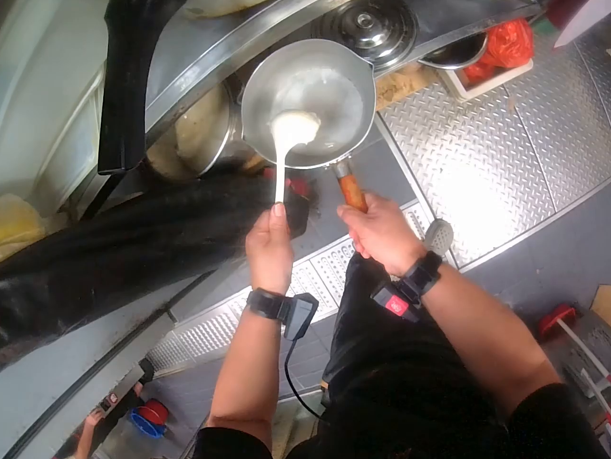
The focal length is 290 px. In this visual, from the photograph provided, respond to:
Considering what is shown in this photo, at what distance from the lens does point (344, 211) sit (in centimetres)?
39.8

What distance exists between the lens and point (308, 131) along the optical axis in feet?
1.159

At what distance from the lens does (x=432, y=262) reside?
327 mm

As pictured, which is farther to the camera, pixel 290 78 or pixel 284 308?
pixel 290 78

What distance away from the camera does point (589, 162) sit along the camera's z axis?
85.2cm

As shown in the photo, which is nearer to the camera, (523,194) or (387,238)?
(387,238)

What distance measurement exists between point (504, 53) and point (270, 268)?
83.3 cm

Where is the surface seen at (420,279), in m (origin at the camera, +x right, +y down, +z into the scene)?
(0.135, 0.060, 0.325)

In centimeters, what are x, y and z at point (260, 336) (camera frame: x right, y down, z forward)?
(-6.5, 14.7, 38.3)

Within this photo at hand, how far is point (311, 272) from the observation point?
4.613ft

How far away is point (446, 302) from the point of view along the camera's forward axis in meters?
0.313

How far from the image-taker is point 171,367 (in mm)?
1834

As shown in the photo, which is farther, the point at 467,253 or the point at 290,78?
the point at 467,253

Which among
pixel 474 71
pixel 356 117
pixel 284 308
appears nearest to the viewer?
pixel 284 308

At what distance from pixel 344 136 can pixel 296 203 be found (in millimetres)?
618

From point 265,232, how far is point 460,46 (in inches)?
26.95

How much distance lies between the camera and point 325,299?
1406mm

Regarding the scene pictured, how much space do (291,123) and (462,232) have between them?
109.8 centimetres

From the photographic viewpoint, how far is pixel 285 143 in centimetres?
35.9

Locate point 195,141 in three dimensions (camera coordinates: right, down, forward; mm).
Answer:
(-289, -223, 697)

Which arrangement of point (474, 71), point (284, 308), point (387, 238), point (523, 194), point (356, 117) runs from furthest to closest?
point (523, 194) → point (474, 71) → point (356, 117) → point (284, 308) → point (387, 238)

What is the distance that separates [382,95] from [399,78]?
9.1 cm

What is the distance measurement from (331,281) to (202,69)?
118.6 centimetres
